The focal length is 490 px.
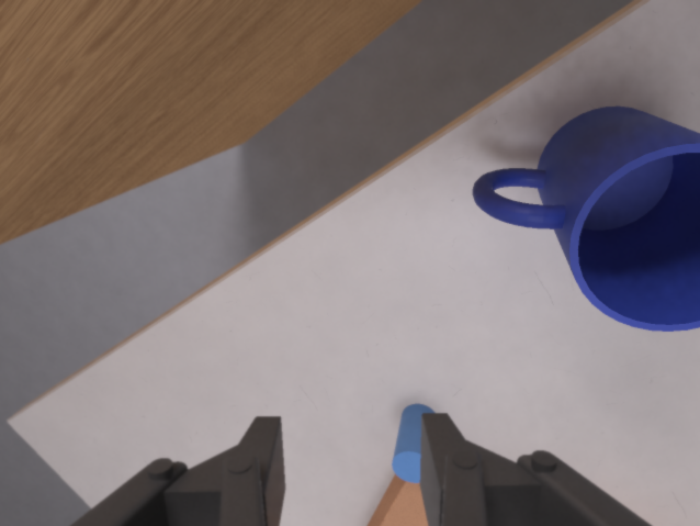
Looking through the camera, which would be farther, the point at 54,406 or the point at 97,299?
the point at 97,299

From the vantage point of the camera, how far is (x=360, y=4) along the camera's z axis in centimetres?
68.6

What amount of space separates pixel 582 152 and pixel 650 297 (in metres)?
0.069

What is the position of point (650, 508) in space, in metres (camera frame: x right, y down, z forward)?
(0.221, 0.181, 0.363)

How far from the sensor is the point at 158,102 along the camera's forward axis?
19.56 inches

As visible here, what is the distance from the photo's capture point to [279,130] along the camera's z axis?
46.85 inches

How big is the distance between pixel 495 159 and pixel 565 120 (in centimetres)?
4.2

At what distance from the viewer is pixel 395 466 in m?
0.337

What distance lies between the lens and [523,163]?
0.946 feet

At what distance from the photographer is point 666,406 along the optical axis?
32.8cm

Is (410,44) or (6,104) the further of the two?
(410,44)

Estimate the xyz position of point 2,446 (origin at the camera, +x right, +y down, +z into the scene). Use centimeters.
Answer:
(-137.9, 72.8, 195.7)

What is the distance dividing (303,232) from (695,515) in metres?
0.348

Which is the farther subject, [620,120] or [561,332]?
[561,332]

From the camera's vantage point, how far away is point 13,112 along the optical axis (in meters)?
0.321

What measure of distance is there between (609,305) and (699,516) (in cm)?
27.4

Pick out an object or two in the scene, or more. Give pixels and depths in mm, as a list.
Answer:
- mug [628,221]: 284 mm
- cylinder [409,444]: 336 mm

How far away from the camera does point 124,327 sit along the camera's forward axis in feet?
5.112
